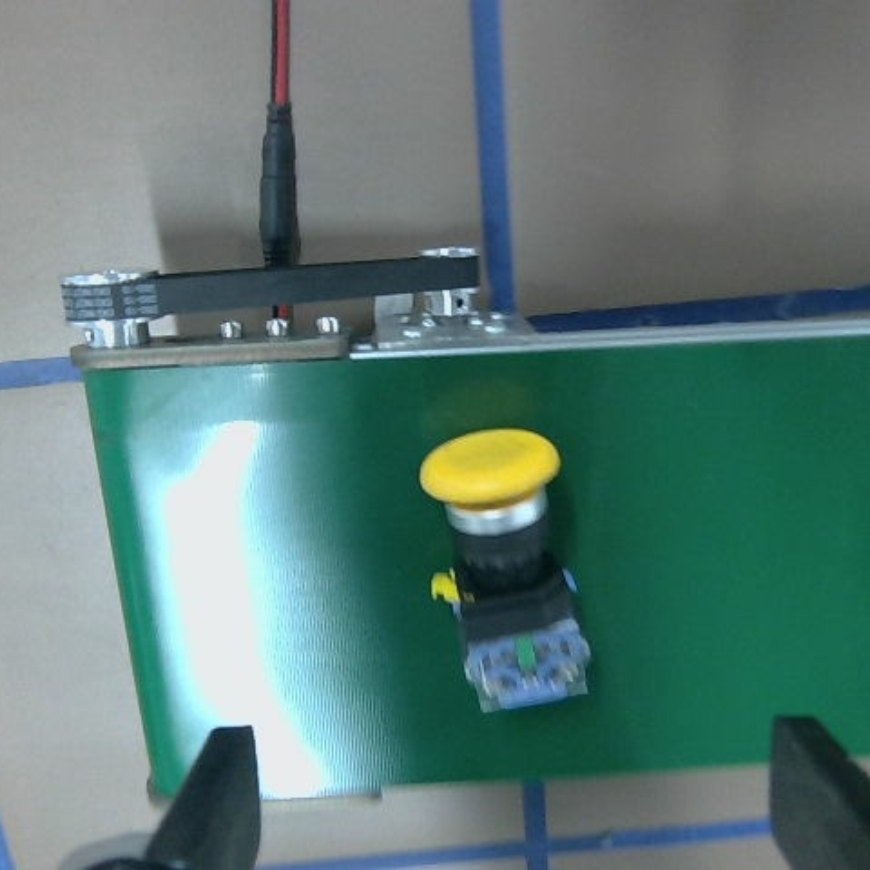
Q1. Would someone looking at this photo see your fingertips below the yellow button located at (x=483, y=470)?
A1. yes

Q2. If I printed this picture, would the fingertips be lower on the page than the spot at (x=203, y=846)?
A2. no

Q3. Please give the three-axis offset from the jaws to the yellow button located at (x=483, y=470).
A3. 1 millimeter to the left; 38 millimeters up; 89 millimeters forward

